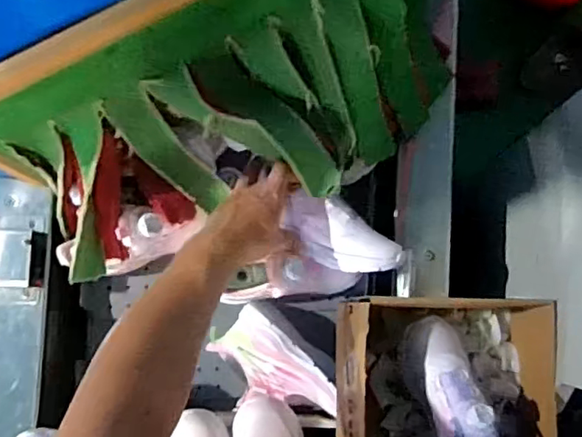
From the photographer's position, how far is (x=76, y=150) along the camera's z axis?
69.1 cm

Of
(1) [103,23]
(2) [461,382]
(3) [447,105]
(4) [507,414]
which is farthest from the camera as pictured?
(3) [447,105]

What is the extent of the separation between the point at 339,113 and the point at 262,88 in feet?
0.310

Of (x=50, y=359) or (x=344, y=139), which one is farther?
(x=50, y=359)

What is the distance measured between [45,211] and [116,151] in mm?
172

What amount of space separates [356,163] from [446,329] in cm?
24.1

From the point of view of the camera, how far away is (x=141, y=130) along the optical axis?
0.659 metres

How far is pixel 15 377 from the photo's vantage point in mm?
757

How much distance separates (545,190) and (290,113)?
0.348 meters

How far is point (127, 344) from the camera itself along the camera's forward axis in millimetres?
490

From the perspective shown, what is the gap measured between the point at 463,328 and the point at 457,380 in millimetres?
111

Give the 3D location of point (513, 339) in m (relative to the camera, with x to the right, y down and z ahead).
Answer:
(0.302, 0.164, 0.718)

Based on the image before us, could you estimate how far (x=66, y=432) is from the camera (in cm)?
43.1

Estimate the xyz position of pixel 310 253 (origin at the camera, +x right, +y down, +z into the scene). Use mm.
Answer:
(27, 45, 704)

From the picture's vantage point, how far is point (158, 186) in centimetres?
69.8

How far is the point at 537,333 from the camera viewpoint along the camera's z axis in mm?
670

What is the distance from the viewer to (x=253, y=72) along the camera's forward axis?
25.38 inches

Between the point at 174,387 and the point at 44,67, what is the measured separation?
12.17 inches

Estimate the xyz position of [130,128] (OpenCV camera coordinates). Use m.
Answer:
(-0.166, -0.092, 0.652)

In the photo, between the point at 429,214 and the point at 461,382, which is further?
the point at 429,214

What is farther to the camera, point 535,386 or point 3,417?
point 3,417

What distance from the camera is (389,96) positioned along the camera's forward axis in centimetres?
71.9

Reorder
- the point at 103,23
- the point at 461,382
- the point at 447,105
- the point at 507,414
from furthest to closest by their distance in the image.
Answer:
1. the point at 447,105
2. the point at 507,414
3. the point at 461,382
4. the point at 103,23
